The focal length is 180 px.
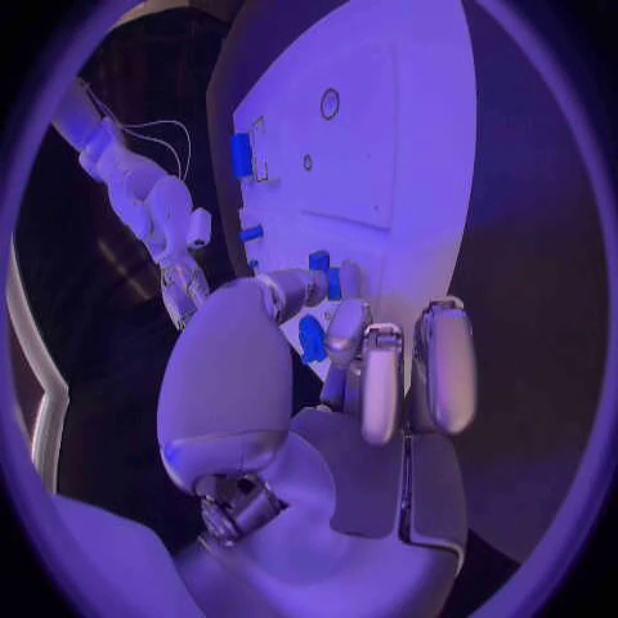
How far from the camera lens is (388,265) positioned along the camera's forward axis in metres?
0.130

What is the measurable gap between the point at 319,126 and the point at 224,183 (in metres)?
0.412

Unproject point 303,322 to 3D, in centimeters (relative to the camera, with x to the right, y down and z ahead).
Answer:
(-1.0, 1.7, 24.9)

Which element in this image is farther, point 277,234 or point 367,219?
point 277,234

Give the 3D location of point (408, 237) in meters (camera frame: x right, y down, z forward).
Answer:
(0.072, -0.041, 0.109)

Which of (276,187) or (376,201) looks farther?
(276,187)

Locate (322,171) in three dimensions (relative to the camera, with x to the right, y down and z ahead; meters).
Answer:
(0.012, -0.099, 0.139)

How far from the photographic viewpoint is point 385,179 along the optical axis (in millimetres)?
101

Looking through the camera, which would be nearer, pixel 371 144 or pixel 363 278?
pixel 371 144

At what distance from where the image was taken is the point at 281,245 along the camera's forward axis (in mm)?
238

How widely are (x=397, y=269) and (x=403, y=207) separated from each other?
0.039 metres

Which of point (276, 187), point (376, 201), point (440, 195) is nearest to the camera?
point (440, 195)

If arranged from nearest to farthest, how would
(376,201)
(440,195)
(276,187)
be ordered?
(440,195), (376,201), (276,187)

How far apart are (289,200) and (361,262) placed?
11.1 centimetres

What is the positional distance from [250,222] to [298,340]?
197 millimetres

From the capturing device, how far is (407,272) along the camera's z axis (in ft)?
0.390

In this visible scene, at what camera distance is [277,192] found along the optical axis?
21.0 cm

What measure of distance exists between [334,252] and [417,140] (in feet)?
0.356

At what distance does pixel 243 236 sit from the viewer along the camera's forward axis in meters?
0.246

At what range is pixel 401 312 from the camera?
0.437ft

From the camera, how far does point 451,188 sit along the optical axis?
2.93 inches

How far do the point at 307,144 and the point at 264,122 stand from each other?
0.259ft

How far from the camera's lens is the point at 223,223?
0.538 m
